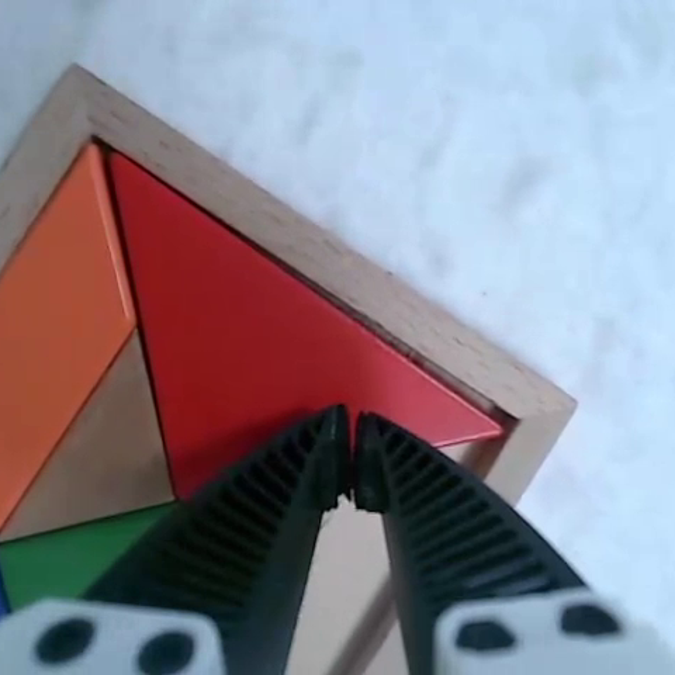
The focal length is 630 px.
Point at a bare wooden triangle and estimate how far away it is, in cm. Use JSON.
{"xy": [106, 470], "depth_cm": 13.0}
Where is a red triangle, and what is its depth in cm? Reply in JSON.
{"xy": [249, 352], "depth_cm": 13.2}
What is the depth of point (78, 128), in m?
0.125
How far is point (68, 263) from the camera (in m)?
0.126
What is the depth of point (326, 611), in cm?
14.2
